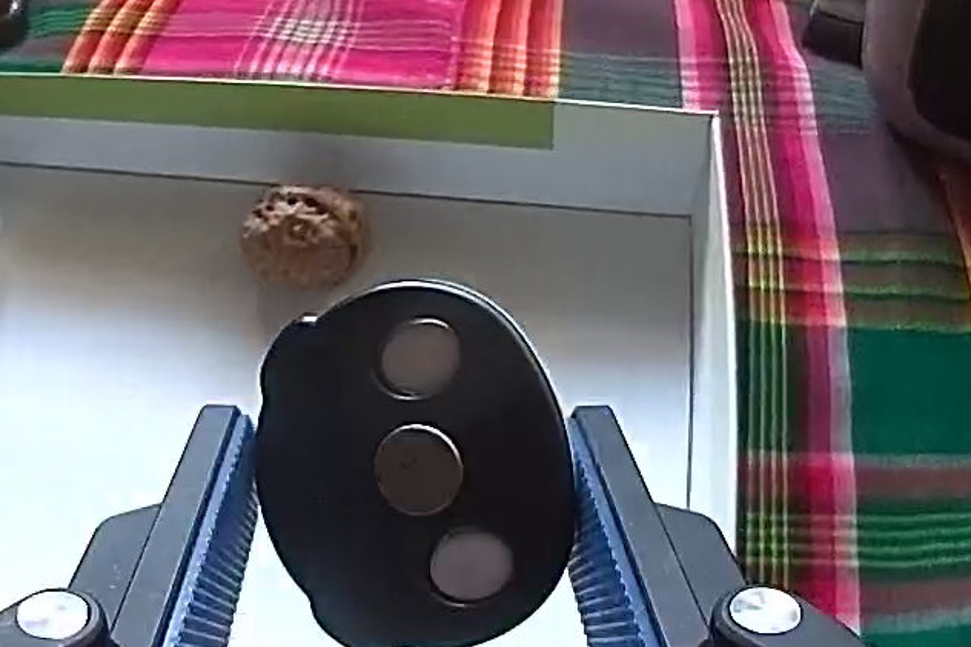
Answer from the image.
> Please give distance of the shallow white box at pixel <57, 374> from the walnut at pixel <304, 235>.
Around 6.9 centimetres.
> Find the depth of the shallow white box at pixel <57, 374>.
Around 21.2 centimetres.
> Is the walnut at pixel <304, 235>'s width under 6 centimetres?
Yes.
